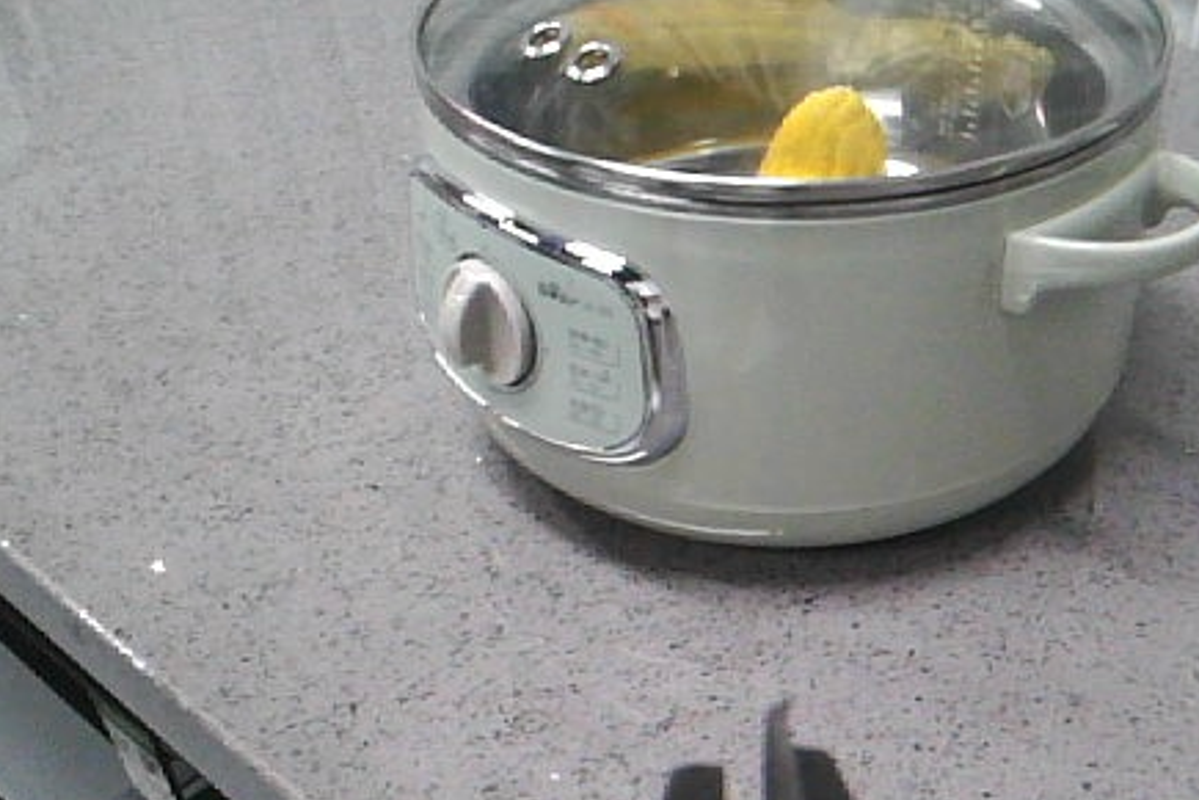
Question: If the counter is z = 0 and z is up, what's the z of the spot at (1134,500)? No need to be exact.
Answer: 0 mm

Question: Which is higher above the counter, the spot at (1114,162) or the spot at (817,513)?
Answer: the spot at (1114,162)

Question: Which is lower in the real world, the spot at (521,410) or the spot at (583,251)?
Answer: the spot at (521,410)

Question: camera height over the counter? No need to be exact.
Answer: 305 mm

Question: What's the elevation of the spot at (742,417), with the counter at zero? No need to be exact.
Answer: 72 mm

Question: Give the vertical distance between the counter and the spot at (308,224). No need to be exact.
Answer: 0 mm

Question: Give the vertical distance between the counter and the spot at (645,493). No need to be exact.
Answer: 37 mm

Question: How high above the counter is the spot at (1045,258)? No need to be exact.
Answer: 118 mm

